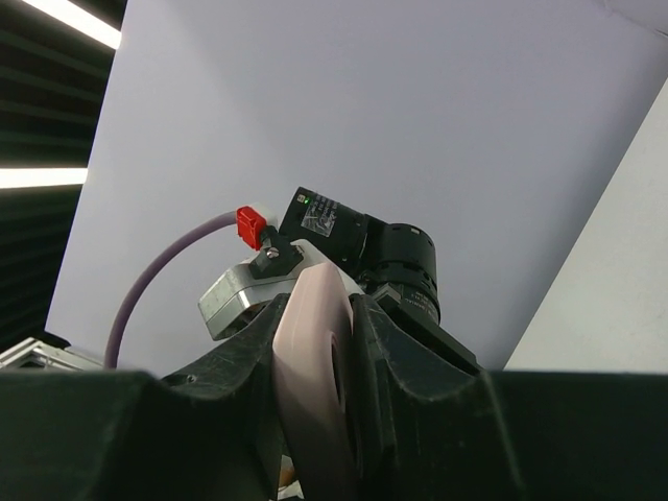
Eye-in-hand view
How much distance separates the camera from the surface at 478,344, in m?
0.856 meters

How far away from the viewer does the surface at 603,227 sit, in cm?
69.7 centimeters

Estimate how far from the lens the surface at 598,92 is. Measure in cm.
74.4 centimeters

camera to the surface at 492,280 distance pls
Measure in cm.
82.5 centimeters

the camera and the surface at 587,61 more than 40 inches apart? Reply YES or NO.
NO

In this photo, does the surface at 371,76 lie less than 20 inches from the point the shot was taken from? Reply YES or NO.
NO

